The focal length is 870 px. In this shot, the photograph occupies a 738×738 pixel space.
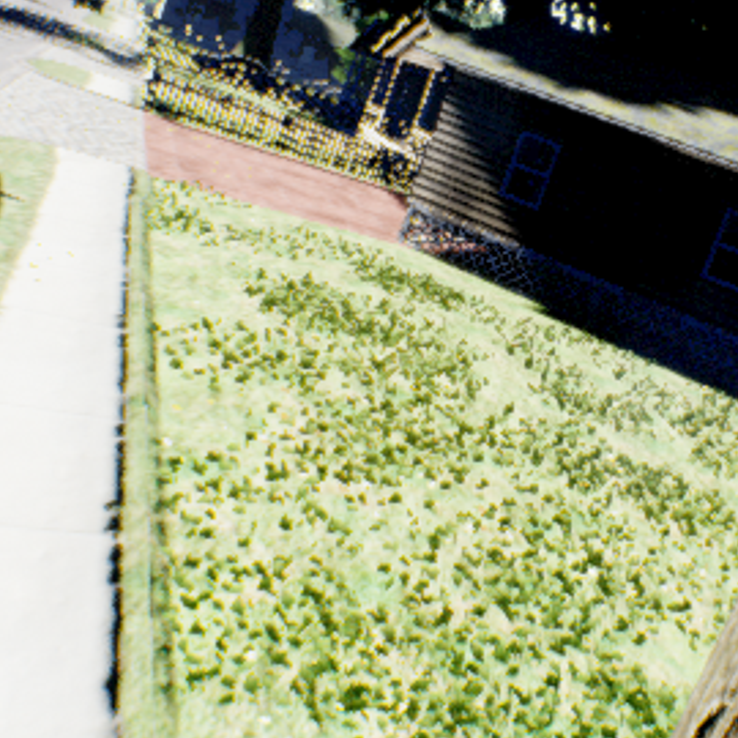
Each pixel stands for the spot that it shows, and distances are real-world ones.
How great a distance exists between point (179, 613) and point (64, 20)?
5379 cm

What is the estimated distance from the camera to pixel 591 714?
625 centimetres

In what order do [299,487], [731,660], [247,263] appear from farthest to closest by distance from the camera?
[247,263] → [299,487] → [731,660]

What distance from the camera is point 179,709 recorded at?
5453 millimetres

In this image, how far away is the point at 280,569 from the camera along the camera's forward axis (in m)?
6.83

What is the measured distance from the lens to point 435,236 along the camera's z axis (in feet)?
67.8

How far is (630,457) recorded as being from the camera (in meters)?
11.6

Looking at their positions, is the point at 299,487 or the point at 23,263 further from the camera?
the point at 23,263

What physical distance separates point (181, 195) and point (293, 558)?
1240 centimetres

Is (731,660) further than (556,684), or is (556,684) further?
(556,684)

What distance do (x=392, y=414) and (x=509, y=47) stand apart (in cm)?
1300

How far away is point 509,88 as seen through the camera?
19184mm

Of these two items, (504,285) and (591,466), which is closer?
(591,466)

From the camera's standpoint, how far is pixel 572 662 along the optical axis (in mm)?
6657

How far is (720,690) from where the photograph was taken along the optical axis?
2.43 m

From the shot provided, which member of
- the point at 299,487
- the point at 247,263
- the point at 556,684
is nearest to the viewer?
the point at 556,684

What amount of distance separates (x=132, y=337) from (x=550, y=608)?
5.29 metres

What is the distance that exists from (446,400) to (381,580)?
4.64 m

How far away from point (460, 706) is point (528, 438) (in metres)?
5.44

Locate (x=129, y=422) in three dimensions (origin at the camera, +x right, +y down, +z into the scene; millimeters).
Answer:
(-1934, 380, 8224)

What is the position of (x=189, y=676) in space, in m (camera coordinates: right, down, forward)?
(-0.94, 1.70, 5.67)

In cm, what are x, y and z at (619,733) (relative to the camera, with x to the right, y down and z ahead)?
(172, 241, 606)

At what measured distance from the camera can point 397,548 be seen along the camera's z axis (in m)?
7.60
